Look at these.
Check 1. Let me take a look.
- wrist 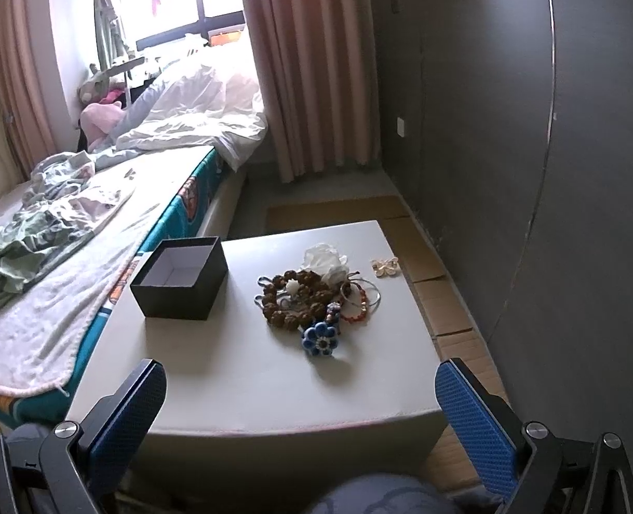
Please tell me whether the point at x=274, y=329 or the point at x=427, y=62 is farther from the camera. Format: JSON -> {"answer": "point at x=427, y=62"}
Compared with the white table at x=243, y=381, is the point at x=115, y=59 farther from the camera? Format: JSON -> {"answer": true}
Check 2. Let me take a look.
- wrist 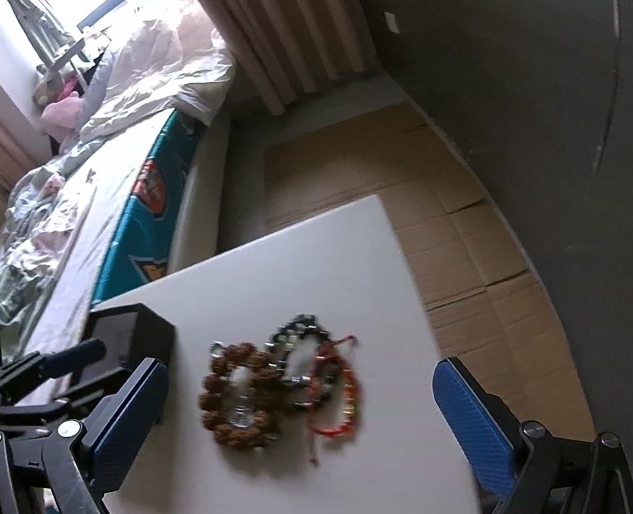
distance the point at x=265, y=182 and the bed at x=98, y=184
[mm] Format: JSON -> {"answer_mm": 635}
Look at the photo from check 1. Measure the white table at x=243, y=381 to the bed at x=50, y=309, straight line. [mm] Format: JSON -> {"answer_mm": 425}
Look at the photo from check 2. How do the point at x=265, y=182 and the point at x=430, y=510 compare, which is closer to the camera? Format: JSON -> {"answer": "point at x=430, y=510"}
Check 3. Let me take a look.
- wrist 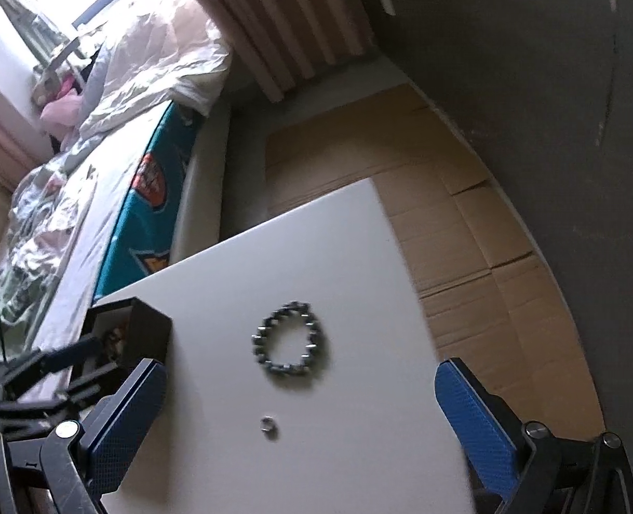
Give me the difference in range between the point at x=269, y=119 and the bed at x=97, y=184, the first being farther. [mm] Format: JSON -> {"answer_mm": 694}
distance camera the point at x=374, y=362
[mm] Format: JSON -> {"answer_mm": 224}
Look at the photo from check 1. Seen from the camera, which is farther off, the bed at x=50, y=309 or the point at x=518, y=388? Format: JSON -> {"answer": "point at x=518, y=388"}
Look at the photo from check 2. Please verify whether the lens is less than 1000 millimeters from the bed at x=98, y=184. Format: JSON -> {"answer": true}
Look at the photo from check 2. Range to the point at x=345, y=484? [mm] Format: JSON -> {"answer_mm": 185}
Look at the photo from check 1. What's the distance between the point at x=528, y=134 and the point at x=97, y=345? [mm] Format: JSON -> {"answer_mm": 876}
